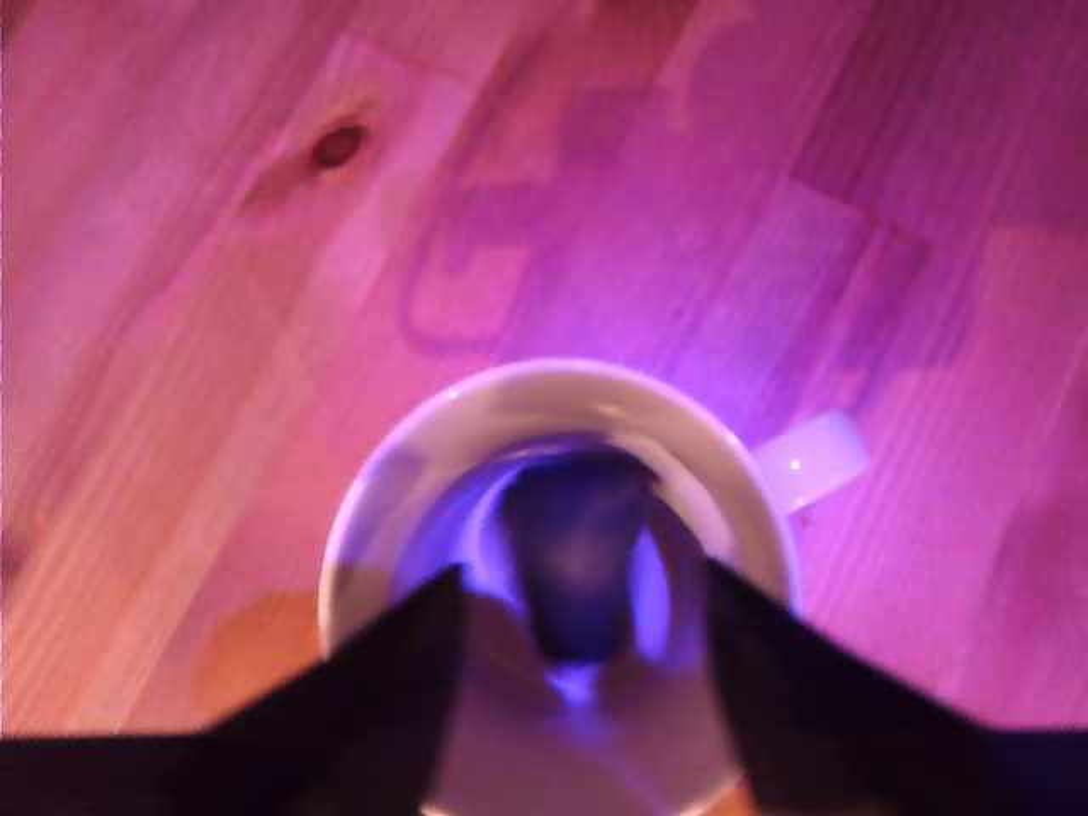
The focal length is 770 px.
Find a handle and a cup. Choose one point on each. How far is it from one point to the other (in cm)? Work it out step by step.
Handle: at (806, 463), depth: about 14.4 cm
Cup: at (463, 449), depth: about 15.0 cm
Gap in the image plane: about 6.4 cm
Depth gap = 15.0 - 14.4 = 0.6 cm
Distance = sqrt(gap in the image plane^2 + depth gap^2) = sqrt(6.4^2 + 0.6^2) = 6.4 cm
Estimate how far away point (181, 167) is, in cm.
22.6
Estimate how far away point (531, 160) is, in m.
0.223
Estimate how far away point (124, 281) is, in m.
0.221
